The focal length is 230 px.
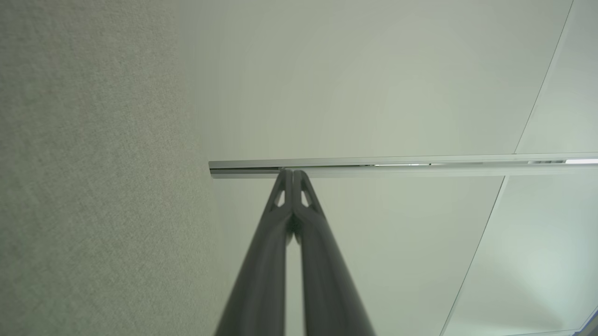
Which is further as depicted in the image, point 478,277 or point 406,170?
point 478,277

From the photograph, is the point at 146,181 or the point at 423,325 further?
the point at 423,325

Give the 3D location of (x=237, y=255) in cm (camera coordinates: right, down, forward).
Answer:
(-24.3, 37.3, 89.6)

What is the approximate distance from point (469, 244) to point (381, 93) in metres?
0.650

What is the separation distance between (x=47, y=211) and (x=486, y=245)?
3.661ft

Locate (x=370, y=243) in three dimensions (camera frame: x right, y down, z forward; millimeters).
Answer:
(262, 305, 836)

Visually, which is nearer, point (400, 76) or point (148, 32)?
point (148, 32)

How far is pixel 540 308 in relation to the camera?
3.044 ft

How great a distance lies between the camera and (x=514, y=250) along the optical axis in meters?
0.815

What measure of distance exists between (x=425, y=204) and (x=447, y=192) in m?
0.078

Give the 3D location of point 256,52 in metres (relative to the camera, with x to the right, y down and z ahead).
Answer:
(-0.114, -0.290, 0.608)

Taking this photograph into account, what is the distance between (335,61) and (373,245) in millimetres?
648

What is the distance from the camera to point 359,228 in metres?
0.814

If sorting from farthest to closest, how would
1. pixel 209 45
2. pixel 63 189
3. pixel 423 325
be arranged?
pixel 423 325 → pixel 209 45 → pixel 63 189

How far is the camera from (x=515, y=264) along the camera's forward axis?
839 millimetres

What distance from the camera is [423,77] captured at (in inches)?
24.39

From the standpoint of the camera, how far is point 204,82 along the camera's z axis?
2.102 ft

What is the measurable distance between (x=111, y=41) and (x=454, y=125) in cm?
78.2

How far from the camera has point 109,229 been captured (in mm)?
181

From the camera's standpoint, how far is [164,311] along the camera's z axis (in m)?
0.246

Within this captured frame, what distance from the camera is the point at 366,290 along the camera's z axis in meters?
0.921

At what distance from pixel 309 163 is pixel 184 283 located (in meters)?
0.500

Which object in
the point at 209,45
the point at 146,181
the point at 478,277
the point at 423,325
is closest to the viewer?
the point at 146,181
